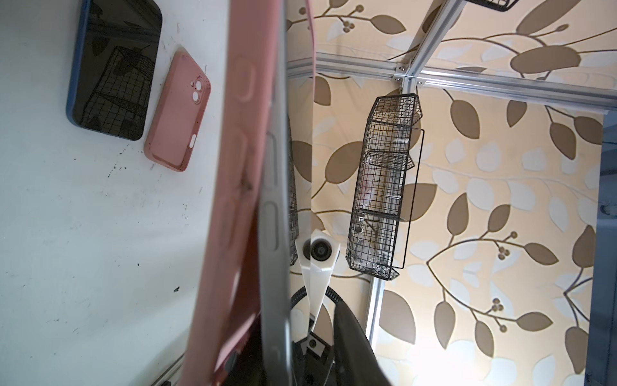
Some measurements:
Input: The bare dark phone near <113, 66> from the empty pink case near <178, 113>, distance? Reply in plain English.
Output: The straight-line distance between the bare dark phone near <113, 66> and the empty pink case near <178, 113> is 0.099 m.
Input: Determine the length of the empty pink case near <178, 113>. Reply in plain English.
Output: Physically, the empty pink case near <178, 113> is about 0.154 m in length.
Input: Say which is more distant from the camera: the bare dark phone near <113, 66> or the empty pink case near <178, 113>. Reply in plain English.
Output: Of the bare dark phone near <113, 66> and the empty pink case near <178, 113>, the one farther from the camera is the empty pink case.
